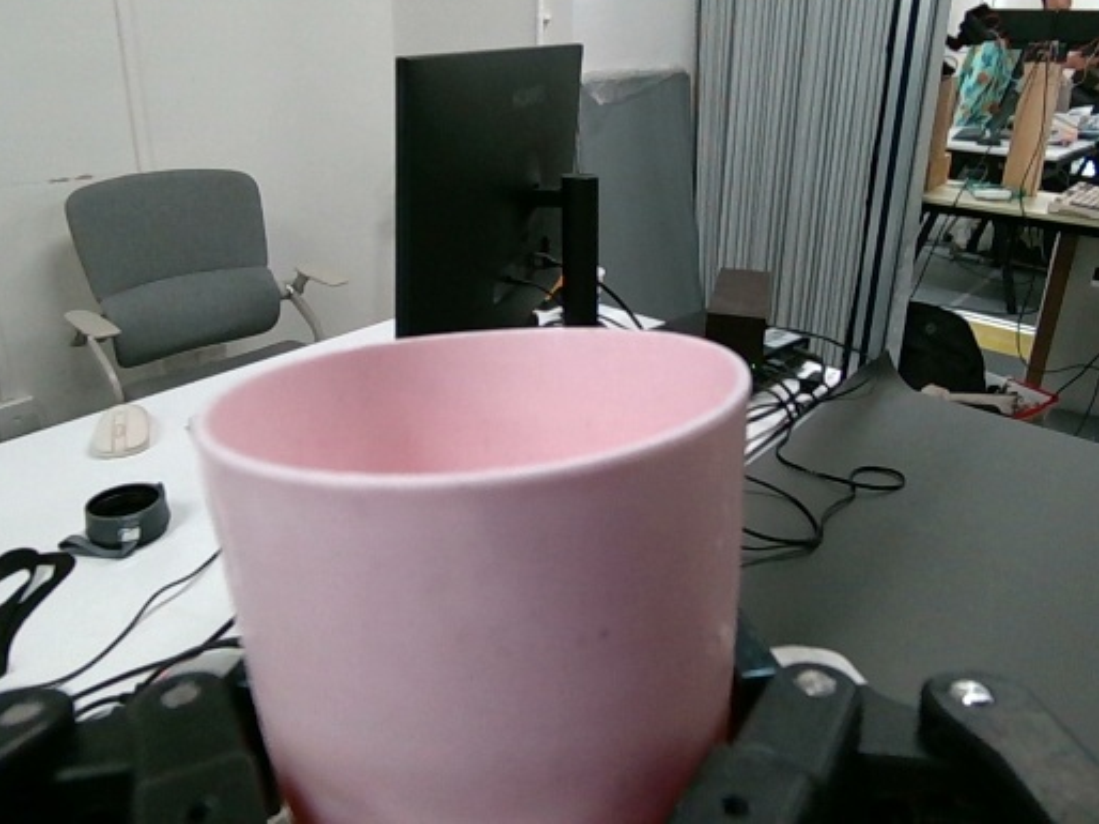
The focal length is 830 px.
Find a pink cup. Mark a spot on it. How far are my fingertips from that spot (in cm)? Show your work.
Where the fingertips would meet: at (525, 632), depth ≈ 16.4 cm
Pink cup: at (477, 529), depth ≈ 8.2 cm
Forward = object depth − fingertip depth = 8.2 − 16.4 = -8.2 cm
Right of the fingertips ≈ 0.0 cm
Down from the fingertips ≈ -4.1 cm
Straight-line distance = √(forward² + right² + down²) = √((-8.2)² + 0.0² + (-4.1)²) = 9.2 cm
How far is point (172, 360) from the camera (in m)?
2.119
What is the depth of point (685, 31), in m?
2.531
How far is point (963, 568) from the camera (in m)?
0.795
